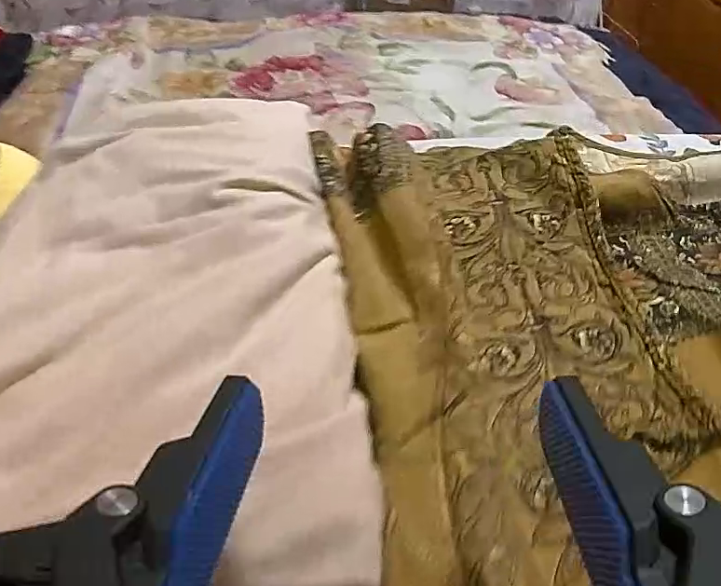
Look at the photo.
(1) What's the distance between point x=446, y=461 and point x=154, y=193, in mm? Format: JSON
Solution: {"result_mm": 159}
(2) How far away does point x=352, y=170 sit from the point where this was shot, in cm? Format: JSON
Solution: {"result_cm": 26.7}
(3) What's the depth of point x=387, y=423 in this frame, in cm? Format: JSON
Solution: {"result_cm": 17.9}
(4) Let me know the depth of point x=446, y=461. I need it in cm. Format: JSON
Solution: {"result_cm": 17.4}
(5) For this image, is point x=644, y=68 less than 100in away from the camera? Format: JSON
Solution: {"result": true}
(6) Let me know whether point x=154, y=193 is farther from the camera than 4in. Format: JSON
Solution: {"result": true}
